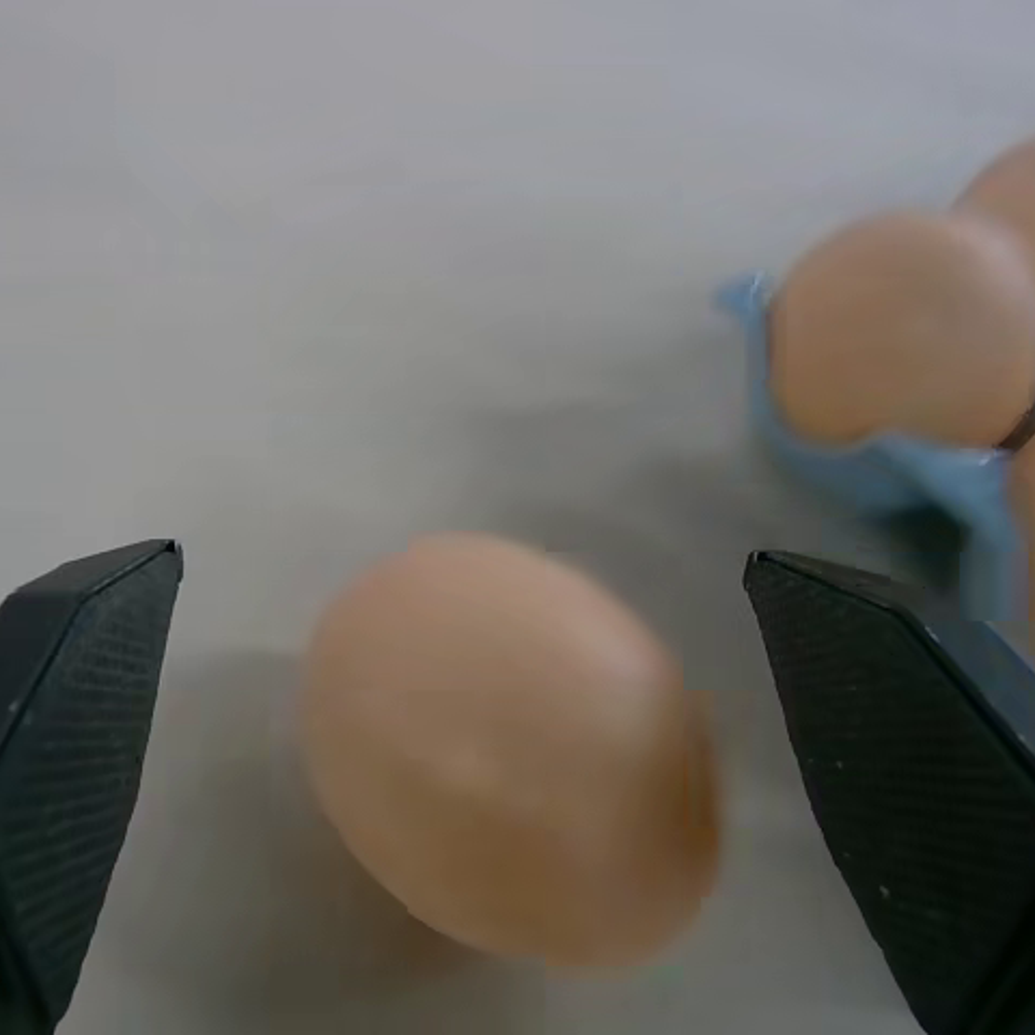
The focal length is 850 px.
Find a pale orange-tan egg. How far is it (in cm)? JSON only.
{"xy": [509, 760], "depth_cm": 8.2}
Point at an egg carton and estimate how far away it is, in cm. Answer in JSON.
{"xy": [956, 484], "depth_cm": 12.2}
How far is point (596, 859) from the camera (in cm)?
8.1
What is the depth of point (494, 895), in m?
0.083
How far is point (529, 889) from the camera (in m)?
0.082
